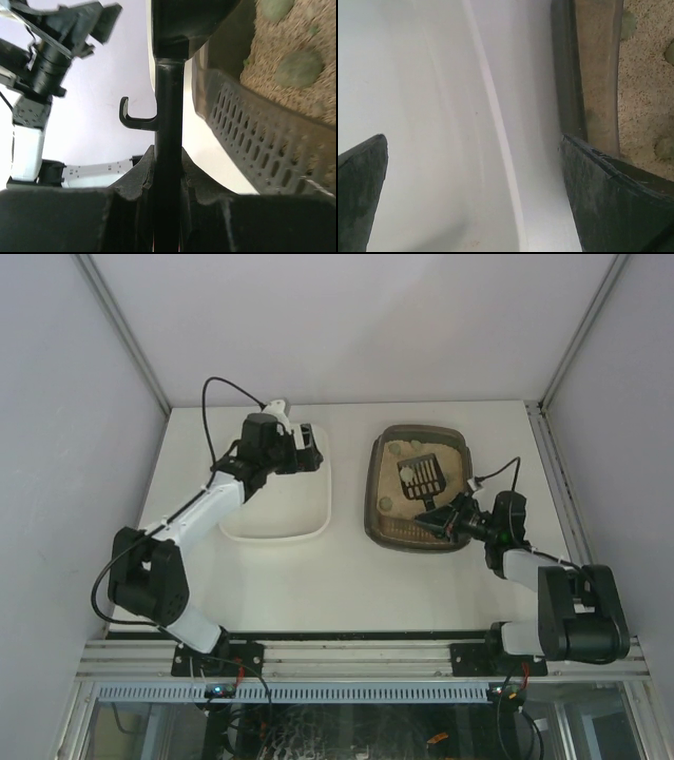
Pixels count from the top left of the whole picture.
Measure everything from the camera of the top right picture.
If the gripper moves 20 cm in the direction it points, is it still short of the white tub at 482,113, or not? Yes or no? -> No
